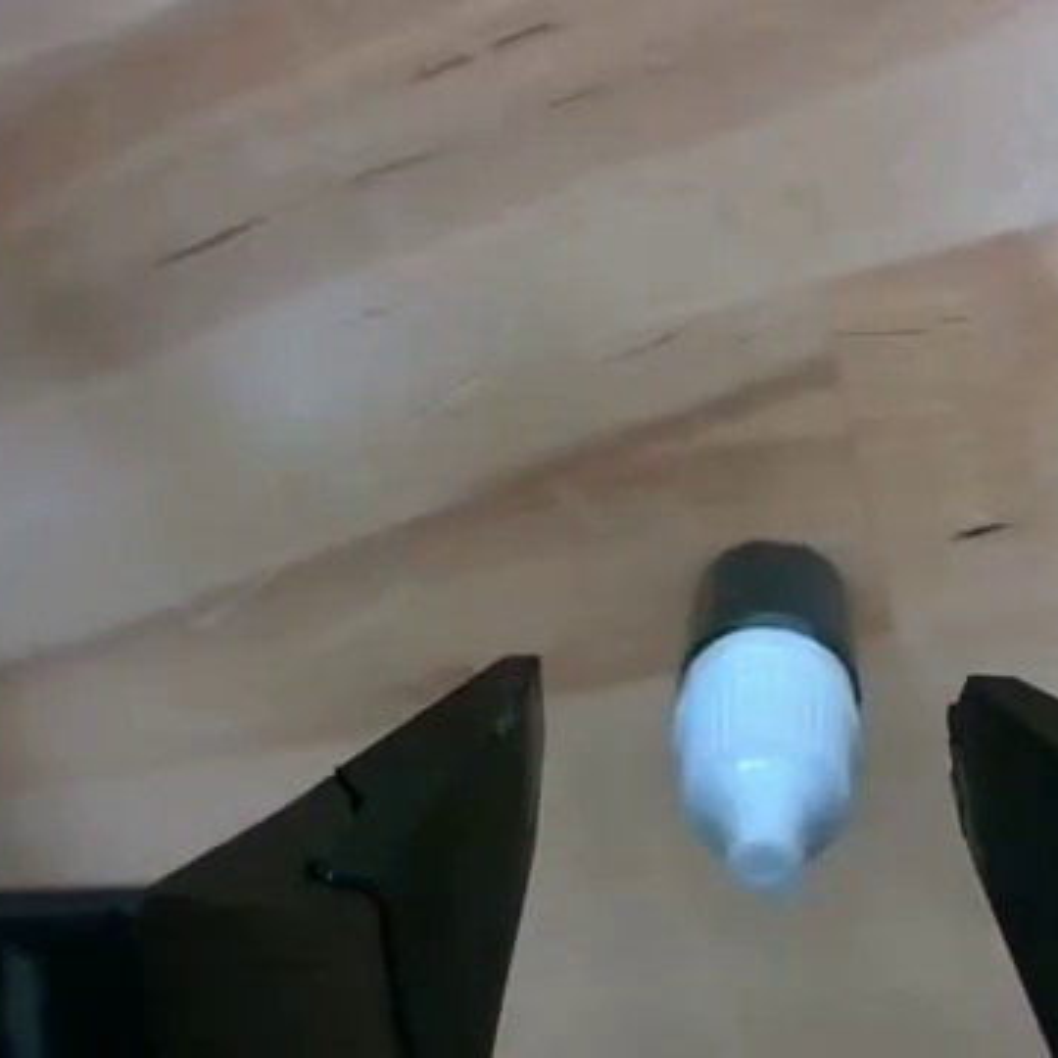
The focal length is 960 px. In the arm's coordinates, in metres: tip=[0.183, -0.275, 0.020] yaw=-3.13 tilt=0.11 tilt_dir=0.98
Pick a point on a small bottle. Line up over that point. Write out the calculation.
Small bottle: at (774, 589)
Going straight down, the gripper lands at: (756, 645)
Error right in the picture ~ 0.001 m
Error up in the picture ~ 0.013 m
Picture right, in the arm's axes = (cos(yaw), sin(yaw)) = (cos(-3.13), sin(-3.13)) = (-1.000, -0.012)
Picture up, in the arm's axes = (-sin(yaw), cos(yaw)) = (0.012, -1.000)
Move = error right * picture right + error up * picture up = 0.001 * (-1.000, -0.012) + 0.013 * (0.012, -1.000) = (-0.001, -0.013) m
New position = tip + move = (0.183, -0.275) + (-0.001, -0.013) = (0.182, -0.288) m
Distance to move = sqrt((-0.001)**2 + (-0.013)**2) = 0.013 m
Lined up to begin with (within 0.02 m)? 0.013 < 0.02, so yes
